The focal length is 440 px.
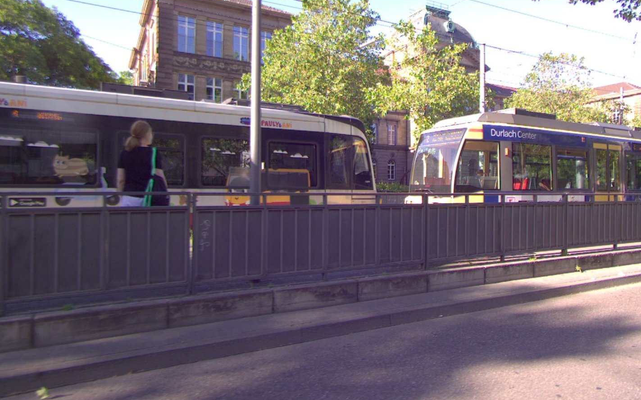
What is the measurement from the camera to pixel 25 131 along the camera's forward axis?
11.5 metres

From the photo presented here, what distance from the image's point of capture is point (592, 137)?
13.1 meters

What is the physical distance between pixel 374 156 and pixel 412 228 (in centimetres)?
824

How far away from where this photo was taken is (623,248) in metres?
7.44

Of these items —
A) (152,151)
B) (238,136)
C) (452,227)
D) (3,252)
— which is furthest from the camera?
(238,136)

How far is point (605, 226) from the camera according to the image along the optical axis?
7.38 m

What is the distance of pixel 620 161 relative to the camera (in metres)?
13.8

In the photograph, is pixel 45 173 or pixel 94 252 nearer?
pixel 94 252

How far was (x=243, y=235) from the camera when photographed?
4575mm

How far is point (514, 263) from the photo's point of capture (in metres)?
6.11

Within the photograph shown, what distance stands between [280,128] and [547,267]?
7650 mm

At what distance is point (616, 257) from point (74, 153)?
35.4 ft

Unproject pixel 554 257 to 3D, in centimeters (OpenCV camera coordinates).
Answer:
(359, 85, 657)

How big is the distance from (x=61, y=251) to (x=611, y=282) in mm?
7045

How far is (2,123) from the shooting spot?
938 cm

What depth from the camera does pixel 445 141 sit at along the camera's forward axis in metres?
11.6

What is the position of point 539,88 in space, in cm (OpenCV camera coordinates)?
(2033, -992, 3932)

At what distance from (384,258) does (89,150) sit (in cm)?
761

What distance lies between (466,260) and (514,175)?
23.8 feet

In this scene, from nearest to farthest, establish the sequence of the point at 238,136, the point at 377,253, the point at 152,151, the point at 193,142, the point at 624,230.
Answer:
the point at 152,151
the point at 377,253
the point at 624,230
the point at 238,136
the point at 193,142

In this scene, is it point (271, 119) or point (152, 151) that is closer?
point (152, 151)

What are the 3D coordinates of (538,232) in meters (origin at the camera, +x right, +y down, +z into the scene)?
(3.34, 0.48, 6.58)
